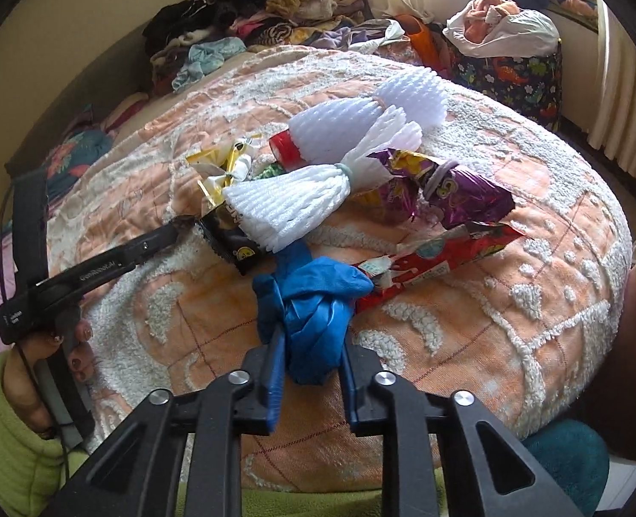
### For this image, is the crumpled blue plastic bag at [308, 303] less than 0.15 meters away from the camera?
yes

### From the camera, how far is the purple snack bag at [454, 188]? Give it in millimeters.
approximately 123 millimeters

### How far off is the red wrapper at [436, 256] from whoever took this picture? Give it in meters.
approximately 0.121 meters

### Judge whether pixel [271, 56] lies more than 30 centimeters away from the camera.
yes

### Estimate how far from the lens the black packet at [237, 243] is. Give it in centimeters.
approximately 15.1 centimeters

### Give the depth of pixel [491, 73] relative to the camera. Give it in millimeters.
approximately 625 millimeters

